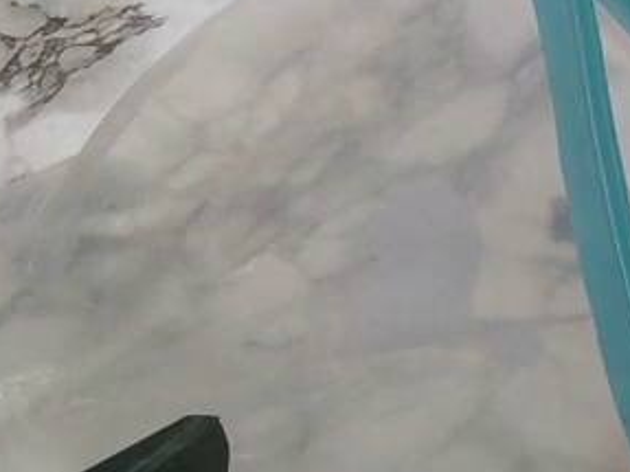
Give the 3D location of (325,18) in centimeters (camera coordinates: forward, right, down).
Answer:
(39.7, 0.6, -9.5)

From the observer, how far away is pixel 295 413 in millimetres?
378

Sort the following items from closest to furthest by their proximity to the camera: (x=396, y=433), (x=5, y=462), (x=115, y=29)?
(x=5, y=462) → (x=115, y=29) → (x=396, y=433)

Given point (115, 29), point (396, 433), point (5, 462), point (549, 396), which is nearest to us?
point (5, 462)

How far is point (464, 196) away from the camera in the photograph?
41.4 cm

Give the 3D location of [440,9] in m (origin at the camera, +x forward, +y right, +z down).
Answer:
(0.415, 0.060, -0.106)

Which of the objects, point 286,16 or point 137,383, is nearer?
point 137,383

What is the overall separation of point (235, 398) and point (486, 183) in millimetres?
157

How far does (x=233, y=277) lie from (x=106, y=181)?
0.062m

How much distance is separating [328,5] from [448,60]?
0.204 feet

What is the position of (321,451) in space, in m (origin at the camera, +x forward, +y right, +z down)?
(0.381, 0.003, 0.096)

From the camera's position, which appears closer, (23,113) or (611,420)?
(23,113)

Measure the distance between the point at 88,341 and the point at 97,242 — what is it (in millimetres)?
39

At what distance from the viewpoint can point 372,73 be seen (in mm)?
402

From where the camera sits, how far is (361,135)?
39.8 centimetres

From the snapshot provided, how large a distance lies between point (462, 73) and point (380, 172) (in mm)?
66

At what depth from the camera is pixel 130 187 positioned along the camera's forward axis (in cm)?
36.4

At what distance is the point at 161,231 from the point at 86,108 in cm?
5.4

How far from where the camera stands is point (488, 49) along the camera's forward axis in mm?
423

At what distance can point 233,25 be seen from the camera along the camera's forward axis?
0.382m

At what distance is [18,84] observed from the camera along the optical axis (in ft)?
1.160

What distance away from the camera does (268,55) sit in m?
0.386
